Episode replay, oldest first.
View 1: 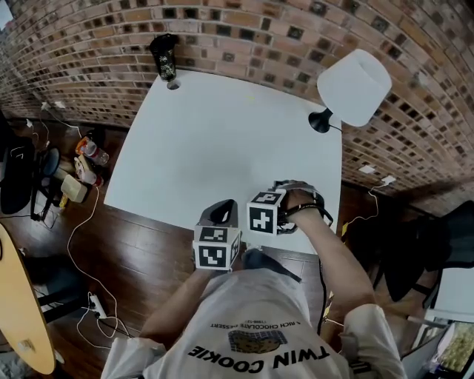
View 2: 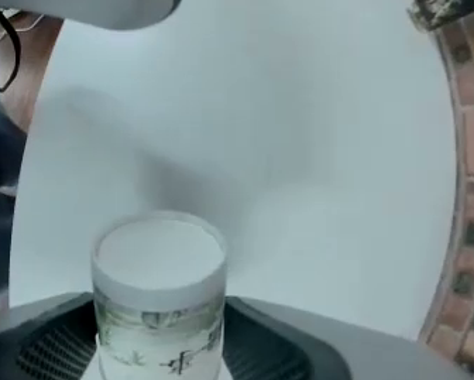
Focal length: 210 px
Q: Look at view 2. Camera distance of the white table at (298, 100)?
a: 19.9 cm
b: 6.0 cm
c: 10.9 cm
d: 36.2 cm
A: a: 19.9 cm
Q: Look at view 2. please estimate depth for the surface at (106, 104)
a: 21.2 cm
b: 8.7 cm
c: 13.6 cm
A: c: 13.6 cm
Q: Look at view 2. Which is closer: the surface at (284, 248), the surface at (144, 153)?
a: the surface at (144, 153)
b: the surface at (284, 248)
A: a: the surface at (144, 153)
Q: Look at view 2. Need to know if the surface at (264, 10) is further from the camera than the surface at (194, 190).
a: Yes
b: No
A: a: Yes
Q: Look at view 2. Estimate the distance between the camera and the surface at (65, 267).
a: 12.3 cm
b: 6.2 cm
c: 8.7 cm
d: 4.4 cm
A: a: 12.3 cm
